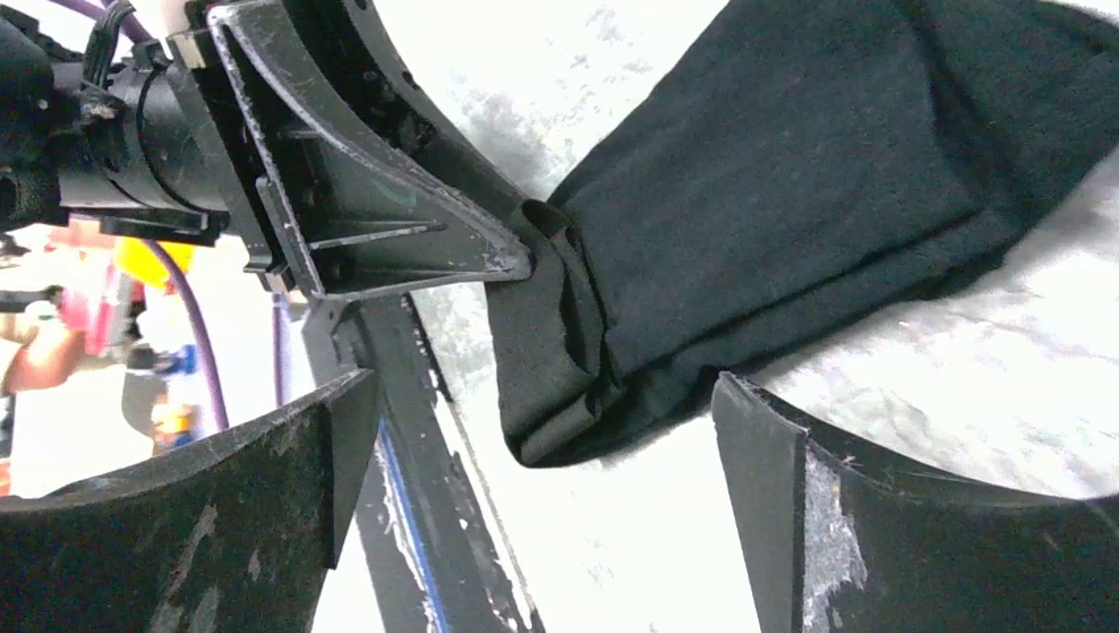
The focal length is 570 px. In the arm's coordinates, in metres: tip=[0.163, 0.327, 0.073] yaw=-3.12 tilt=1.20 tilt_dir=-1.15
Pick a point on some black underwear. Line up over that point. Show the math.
Black underwear: at (820, 172)
Where the gripper would land: (654, 389)
Gap right in the image ≈ 0.058 m
Gap up in the image ≈ 0.054 m
Image right, in the arm's axes = (cos(yaw), sin(yaw)) = (cos(-3.12), sin(-3.12)) = (-1.000, -0.022)
Image up, in the arm's axes = (-sin(yaw), cos(yaw)) = (0.022, -1.000)
Move = gap right * image right + gap up * image up = 0.058 * (-1.000, -0.022) + 0.054 * (0.022, -1.000) = (-0.057, -0.055) m
New position = tip + move = (0.163, 0.327) + (-0.057, -0.055) = (0.106, 0.272) m
Distance to move = sqrt((-0.057)^2 + (-0.055)^2) = 0.079 m
Lined up to begin with (within 0.02 m)? 0.079 >= 0.02, so no
